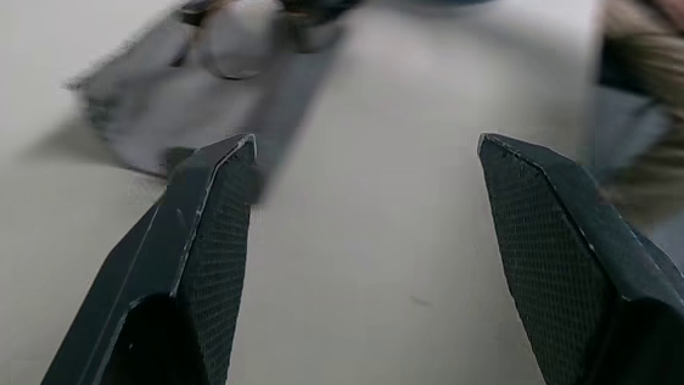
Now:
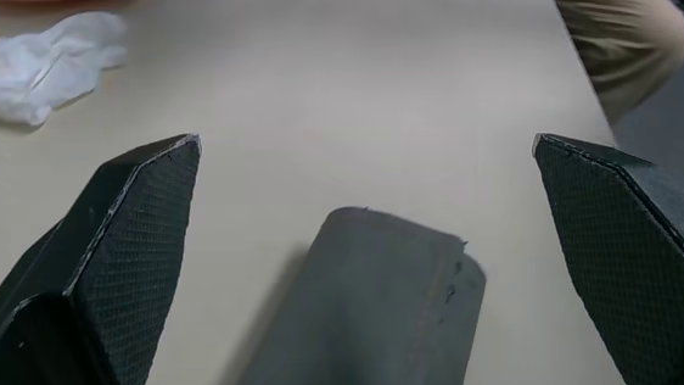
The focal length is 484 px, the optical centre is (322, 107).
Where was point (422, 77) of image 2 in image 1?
[473, 26]
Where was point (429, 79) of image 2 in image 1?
[476, 28]
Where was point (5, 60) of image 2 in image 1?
out of view
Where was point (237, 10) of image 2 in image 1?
out of view
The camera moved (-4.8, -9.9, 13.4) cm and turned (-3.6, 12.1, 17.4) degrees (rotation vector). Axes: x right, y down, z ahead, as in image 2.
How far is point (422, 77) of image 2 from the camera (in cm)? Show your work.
Same point in image 1: (473, 26)
Lens distortion: small
Without the rotation = (473, 26) rotated by (3.6, -12.1, -17.4) degrees = (335, -27)
Parallax in y = -27 - 77 = -104 px
Pixels from centre = -27 - 107 = -134 px
Depth = (focal length * move down - pixels from centre * move ahead) / parallax = (484 * (-9.9) - (-134) * 13.4) / (-104) = (-4791.6 - (-1795.6)) / (-104) = -2996 / (-104) = 28.8 cm
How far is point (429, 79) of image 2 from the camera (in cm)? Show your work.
Same point in image 1: (476, 28)
Lens distortion: small
Without the rotation = (476, 28) rotated by (3.6, -12.1, -17.4) degrees = (338, -26)
Parallax in y = -26 - 79 = -105 px
Pixels from centre = -26 - 107 = -133 px
Depth = (focal length * move down - pixels from centre * move ahead) / parallax = (484 * (-9.9) - (-133) * 13.4) / (-105) = (-4791.6 - (-1782.2)) / (-105) = -3009.4 / (-105) = 28.7 cm
